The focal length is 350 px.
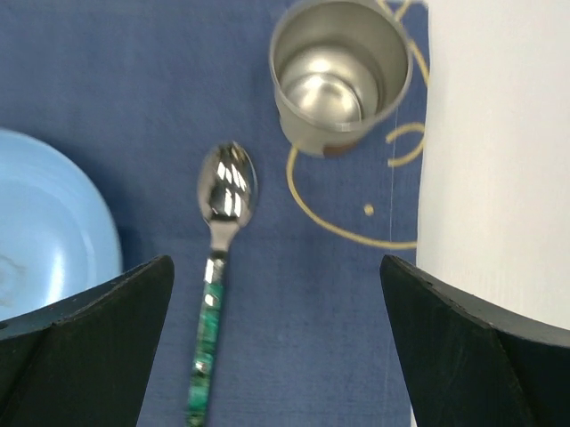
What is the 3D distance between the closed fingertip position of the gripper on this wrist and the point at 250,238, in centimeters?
10.7

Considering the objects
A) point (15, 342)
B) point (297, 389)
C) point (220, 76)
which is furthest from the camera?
point (220, 76)

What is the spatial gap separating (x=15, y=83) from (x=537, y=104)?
0.404 m

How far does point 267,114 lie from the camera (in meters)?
0.264

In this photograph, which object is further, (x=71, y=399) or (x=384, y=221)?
(x=384, y=221)

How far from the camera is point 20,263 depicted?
246mm

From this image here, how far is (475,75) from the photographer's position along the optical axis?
0.898ft

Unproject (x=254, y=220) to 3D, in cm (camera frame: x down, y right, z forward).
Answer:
(0.3, -2.2, 25.5)

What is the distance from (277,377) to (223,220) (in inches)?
4.63

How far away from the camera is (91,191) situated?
0.232 m

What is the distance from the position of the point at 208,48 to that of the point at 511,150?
0.813ft

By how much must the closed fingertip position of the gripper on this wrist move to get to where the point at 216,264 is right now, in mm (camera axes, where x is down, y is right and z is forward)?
(14, -45, 100)

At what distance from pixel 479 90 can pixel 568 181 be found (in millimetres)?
99

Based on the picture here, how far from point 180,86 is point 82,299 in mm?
209

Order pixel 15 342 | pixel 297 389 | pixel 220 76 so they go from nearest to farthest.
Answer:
pixel 15 342 < pixel 297 389 < pixel 220 76

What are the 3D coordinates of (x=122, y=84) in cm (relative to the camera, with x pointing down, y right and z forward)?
(-10.1, -12.3, 26.3)

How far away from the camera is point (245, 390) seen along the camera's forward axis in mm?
244

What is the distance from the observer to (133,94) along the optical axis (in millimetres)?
263

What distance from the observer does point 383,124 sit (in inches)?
10.46

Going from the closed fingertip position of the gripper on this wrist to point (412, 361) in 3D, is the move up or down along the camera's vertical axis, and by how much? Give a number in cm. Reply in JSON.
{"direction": "down", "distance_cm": 2.9}

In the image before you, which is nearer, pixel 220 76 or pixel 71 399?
pixel 71 399

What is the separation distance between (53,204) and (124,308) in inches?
7.54

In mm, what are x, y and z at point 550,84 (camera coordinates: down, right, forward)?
(-105, 212, 275)

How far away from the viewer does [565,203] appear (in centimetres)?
26.6

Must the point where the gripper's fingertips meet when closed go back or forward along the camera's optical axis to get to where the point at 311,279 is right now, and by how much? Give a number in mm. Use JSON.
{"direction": "forward", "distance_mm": 103}

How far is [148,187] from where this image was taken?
256mm

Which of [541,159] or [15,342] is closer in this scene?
[15,342]
